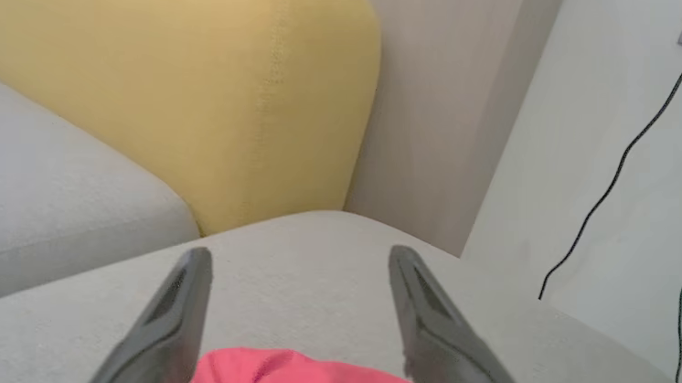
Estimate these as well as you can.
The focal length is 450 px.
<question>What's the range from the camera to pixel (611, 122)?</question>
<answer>899 millimetres</answer>
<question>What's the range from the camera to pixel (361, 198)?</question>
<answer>894 millimetres</answer>
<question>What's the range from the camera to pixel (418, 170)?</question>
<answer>823 millimetres</answer>
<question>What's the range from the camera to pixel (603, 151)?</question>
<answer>911 millimetres</answer>
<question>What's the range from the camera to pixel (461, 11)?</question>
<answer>746 millimetres</answer>
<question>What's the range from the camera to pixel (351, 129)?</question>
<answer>789 millimetres</answer>
